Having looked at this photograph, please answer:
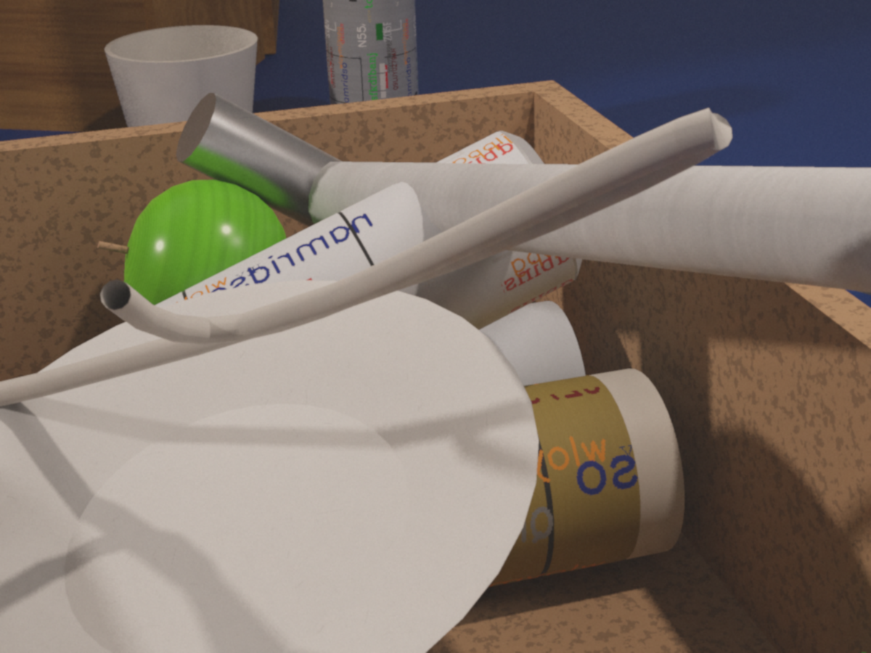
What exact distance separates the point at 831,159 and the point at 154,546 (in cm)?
59.7

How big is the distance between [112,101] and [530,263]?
58.1cm

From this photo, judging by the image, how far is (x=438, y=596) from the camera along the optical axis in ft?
1.047

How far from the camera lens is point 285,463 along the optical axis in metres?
0.380

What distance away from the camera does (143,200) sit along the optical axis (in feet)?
1.786

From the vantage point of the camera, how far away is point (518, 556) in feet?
1.431

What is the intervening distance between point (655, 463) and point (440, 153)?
0.185 metres

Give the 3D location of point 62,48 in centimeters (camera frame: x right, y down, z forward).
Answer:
(-24.6, -18.4, 92.8)

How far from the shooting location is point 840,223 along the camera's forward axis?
10.66 inches

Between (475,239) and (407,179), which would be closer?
(475,239)

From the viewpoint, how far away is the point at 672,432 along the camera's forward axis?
44.4 centimetres

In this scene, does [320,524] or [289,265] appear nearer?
[320,524]

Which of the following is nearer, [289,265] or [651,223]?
[651,223]

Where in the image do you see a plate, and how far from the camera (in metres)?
[267,487], 0.375 metres

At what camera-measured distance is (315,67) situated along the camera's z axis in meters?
1.086

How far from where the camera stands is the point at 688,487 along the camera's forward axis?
476 millimetres

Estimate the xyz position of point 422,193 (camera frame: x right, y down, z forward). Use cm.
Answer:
(-0.4, -4.0, 42.3)

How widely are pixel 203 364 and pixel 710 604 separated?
17.9cm
